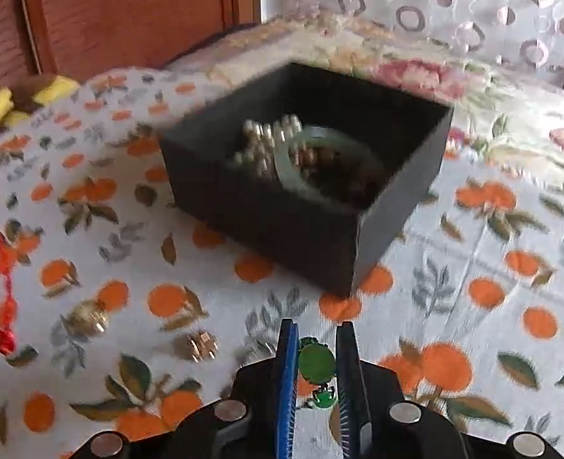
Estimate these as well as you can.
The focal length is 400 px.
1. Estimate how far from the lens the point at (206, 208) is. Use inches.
Estimated at 8.9 inches.
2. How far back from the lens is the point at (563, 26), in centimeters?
136.6 centimeters from the camera.
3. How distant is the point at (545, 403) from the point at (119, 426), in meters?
roughly 0.199 meters
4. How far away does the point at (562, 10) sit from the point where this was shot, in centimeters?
Somewhere near 131.9 centimeters.
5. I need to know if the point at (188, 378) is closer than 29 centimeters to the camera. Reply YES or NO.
YES
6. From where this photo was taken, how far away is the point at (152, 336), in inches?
7.4 inches, roughly.
